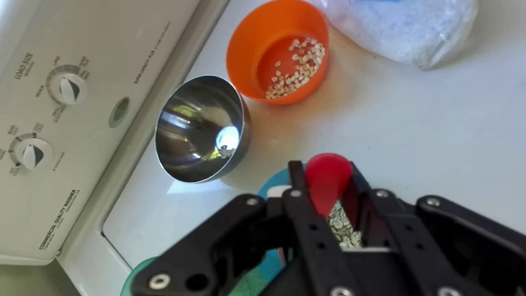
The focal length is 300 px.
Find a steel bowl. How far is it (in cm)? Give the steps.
Location: (203, 123)
Edges: (203, 76), (203, 181)
Span in the image = 181 - 76 = 105 px
True span ≈ 11.9 cm
Depth = focal length · true span / span in the image = 300 · 11.9 / 105 = 34.0 cm
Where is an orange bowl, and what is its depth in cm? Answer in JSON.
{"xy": [285, 21], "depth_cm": 35.5}
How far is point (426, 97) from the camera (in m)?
0.29
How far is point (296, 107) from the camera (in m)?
0.35
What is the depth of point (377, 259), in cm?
9.2
